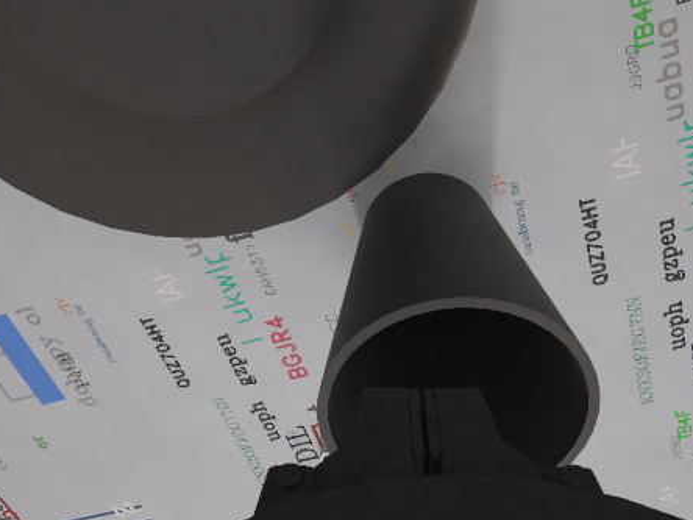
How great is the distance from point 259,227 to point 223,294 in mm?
48

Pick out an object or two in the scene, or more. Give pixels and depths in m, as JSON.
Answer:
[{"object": "cup", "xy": [489, 350], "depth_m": 0.235}]

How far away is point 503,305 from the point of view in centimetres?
15.9

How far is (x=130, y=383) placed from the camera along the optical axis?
1.036 feet

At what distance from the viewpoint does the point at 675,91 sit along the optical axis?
0.238 metres

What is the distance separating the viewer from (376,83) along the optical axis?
22.9 cm

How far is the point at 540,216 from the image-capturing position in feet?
0.869

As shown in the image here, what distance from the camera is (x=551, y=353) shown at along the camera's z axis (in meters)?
0.199

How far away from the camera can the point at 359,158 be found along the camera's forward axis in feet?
0.791

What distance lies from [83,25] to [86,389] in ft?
0.569

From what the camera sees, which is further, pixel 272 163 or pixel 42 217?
pixel 42 217

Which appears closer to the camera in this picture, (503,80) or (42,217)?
(503,80)

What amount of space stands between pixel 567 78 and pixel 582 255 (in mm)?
76

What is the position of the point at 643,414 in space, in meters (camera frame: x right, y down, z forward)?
(0.145, 0.075, 0.315)

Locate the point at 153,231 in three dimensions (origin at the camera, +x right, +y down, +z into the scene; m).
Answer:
(-0.076, -0.011, 0.258)

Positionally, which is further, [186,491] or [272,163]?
[186,491]

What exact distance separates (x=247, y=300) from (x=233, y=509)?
0.139m

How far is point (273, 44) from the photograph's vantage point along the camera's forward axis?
0.231 m
